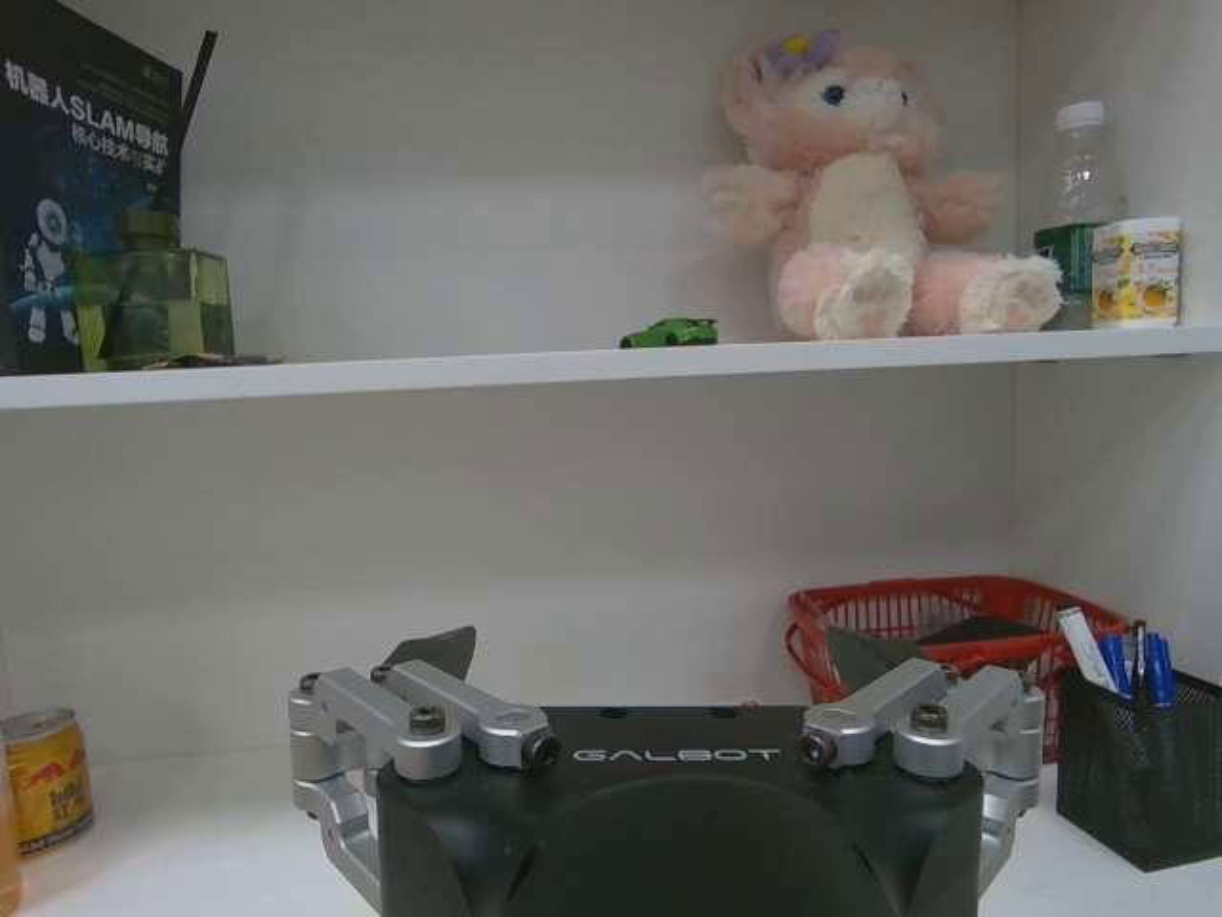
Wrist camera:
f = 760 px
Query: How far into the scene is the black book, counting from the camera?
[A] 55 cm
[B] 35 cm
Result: A
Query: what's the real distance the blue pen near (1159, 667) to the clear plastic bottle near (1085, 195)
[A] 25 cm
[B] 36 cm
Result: B
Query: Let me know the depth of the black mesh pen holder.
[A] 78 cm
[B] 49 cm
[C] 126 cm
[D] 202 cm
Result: B
